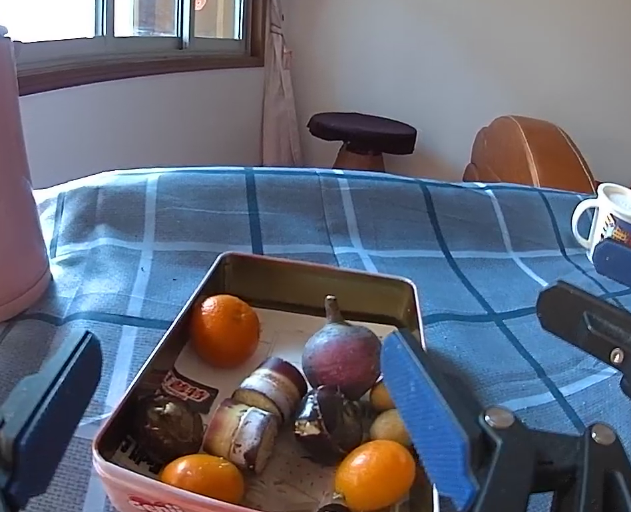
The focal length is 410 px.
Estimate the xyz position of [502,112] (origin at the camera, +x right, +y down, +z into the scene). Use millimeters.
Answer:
(1198, -847, 2227)

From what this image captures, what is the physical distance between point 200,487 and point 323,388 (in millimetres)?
86

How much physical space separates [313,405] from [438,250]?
0.283 metres

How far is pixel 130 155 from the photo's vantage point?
1.369 metres

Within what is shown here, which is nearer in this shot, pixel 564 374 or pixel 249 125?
pixel 564 374

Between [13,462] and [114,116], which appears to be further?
[114,116]

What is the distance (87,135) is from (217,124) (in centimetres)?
88.9

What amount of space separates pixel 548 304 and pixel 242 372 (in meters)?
0.191

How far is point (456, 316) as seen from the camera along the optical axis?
344 mm

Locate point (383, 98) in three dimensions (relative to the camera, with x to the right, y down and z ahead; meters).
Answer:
(0.453, -0.976, 2.410)

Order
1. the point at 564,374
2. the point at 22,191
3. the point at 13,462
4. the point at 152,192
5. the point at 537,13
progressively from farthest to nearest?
the point at 537,13 > the point at 152,192 > the point at 564,374 > the point at 22,191 > the point at 13,462

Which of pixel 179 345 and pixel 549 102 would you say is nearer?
pixel 179 345

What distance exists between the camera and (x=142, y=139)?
1.412 meters

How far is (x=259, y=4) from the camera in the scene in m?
2.014

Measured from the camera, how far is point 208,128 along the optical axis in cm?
186.5

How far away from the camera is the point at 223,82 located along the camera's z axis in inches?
74.04

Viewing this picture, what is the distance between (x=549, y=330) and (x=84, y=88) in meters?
1.342

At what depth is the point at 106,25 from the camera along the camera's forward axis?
3.643 ft

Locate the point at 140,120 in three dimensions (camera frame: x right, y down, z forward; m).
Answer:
(-0.647, -0.513, 1.368)

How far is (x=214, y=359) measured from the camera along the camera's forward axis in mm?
244

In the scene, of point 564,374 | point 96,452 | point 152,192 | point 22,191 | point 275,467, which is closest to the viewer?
point 96,452

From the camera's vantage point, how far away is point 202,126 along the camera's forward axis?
71.04 inches

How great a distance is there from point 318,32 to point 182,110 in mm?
1229
